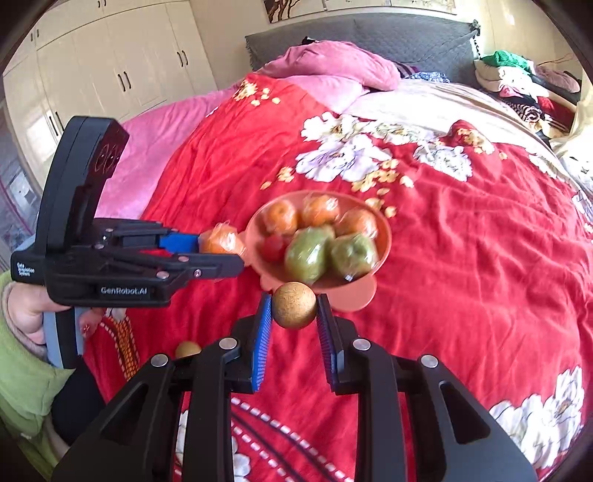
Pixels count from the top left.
Operator: need distance the round brown longan at column 294, row 304 to the point at column 228, row 243
No need to be exact. Don't use digits.
Robot: eight centimetres
Operator: When you look at this photo, can you tell me which of the two, the round brown longan at column 294, row 304 or the point at column 358, row 153, is positioned farther away from the camera that took it?
Robot: the point at column 358, row 153
Operator: Is the point at column 228, row 243 farther from the camera than the point at column 384, row 70, or is it the other way around?
Robot: the point at column 384, row 70
